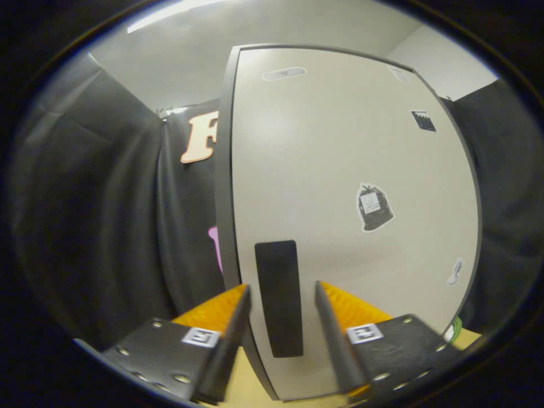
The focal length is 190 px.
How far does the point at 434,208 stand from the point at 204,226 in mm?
744

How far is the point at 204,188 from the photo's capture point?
763 mm

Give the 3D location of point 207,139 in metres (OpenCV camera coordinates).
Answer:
(-0.319, -0.360, 0.820)

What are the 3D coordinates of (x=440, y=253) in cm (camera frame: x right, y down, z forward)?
(20.0, 6.6, 14.6)

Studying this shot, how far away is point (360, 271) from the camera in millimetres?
153

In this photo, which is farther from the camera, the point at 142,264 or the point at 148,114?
the point at 148,114

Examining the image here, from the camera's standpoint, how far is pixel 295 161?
0.170m

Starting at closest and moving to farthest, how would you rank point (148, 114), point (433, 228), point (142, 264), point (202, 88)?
point (433, 228) → point (142, 264) → point (148, 114) → point (202, 88)

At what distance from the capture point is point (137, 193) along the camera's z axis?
67.0 centimetres

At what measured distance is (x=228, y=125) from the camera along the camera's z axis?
180 mm

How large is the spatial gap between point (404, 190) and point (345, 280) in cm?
12.3

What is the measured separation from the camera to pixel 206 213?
738mm

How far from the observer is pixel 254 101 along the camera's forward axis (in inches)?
7.17

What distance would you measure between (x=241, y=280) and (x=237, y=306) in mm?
60

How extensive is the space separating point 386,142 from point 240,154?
0.516ft

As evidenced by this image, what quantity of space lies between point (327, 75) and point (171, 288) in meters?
0.971

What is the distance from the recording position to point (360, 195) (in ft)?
0.531

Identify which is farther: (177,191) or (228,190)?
(177,191)

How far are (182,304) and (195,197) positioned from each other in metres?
0.569

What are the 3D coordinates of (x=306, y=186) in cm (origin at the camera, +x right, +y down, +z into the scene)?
(3.2, -1.9, 16.7)

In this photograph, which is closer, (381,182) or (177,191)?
(381,182)

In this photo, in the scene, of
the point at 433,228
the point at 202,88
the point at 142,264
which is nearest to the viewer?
the point at 433,228

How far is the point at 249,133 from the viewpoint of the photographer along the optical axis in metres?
0.177
